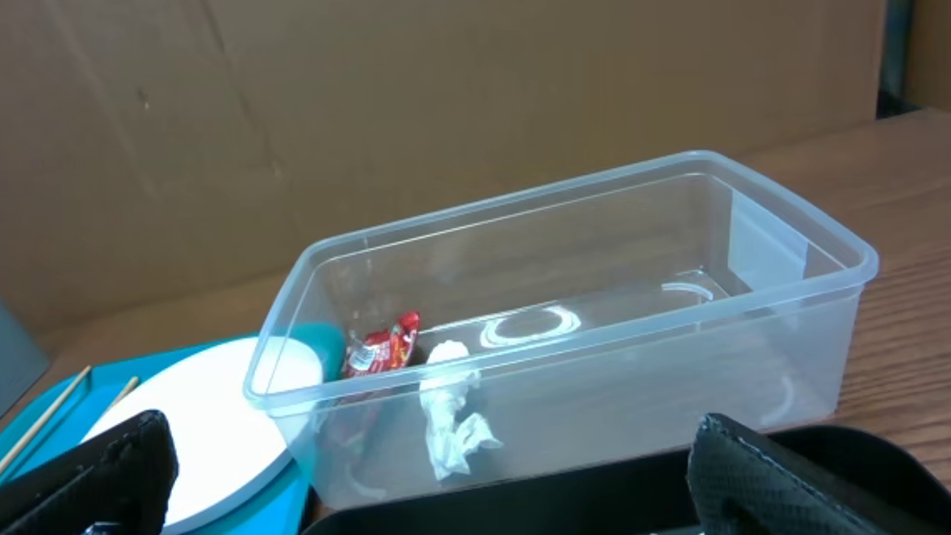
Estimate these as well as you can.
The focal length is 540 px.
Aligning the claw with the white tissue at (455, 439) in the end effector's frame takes 1.3 cm right and 14.4 cm down.
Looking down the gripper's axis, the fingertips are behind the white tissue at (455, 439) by 14.7 cm.
